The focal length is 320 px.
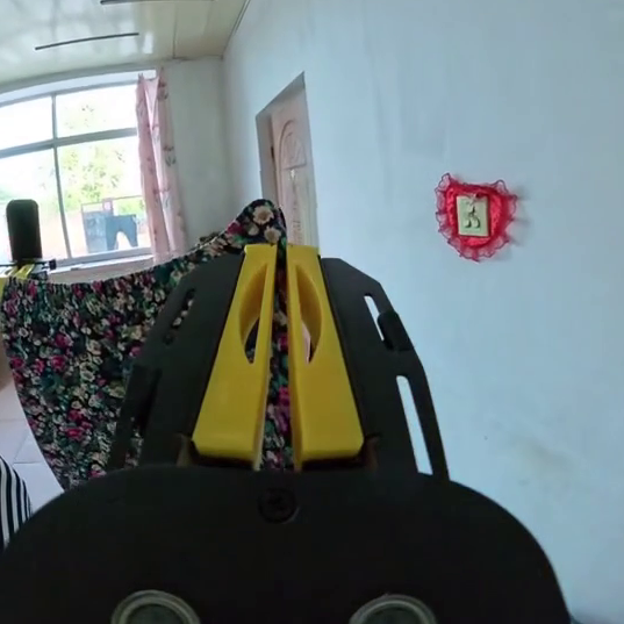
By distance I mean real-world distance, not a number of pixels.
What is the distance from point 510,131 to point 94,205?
327.3 centimetres

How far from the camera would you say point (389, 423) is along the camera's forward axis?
0.070 m

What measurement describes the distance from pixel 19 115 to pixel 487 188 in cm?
380.1

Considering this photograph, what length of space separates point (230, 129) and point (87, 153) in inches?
56.98

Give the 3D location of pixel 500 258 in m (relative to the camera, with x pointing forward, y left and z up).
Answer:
(0.682, -0.437, 0.107)

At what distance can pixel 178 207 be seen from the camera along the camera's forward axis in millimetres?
2592

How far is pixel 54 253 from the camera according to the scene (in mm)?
2615

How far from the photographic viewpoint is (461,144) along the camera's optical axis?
0.671m

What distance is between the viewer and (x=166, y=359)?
0.074m

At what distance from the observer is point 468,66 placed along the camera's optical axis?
56.1cm

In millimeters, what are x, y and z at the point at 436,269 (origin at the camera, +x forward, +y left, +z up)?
(879, -351, 112)

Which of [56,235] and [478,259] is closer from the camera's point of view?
[478,259]

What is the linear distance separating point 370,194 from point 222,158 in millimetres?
2110

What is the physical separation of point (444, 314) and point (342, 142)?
72.0cm

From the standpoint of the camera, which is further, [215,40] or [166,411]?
[215,40]

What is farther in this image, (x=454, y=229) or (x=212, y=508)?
(x=454, y=229)

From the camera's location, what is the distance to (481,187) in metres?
0.664

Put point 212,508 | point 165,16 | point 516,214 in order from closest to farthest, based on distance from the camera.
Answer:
point 212,508 → point 516,214 → point 165,16

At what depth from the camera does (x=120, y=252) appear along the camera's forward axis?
277.6cm

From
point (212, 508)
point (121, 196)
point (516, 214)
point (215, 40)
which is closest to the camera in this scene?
point (212, 508)

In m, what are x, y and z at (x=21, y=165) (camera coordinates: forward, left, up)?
(2.115, 2.813, 1.306)

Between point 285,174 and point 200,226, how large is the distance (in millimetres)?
1280

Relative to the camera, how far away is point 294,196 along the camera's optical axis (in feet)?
5.686
